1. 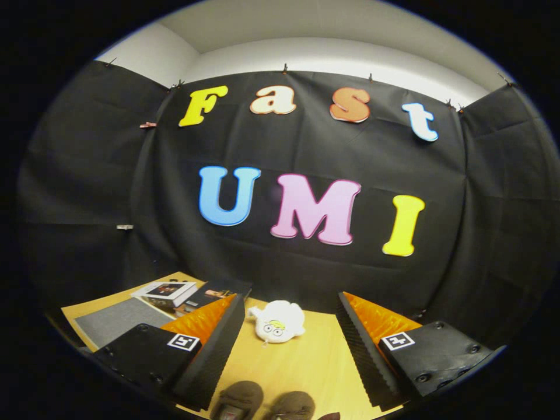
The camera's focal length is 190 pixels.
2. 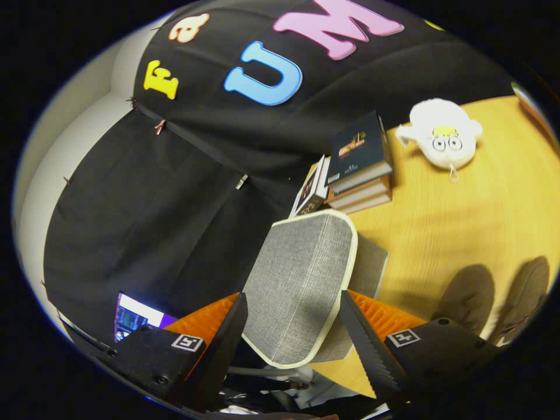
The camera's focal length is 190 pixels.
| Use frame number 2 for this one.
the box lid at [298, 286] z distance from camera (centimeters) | 24.3 |
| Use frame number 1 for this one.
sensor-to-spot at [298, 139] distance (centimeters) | 83.5 |
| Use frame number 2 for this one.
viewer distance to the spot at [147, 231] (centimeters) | 91.2 |
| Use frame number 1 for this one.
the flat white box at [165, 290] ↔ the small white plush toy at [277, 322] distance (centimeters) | 42.0 |
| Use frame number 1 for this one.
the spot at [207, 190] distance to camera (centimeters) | 91.3 |
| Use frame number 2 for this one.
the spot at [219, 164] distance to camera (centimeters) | 114.5 |
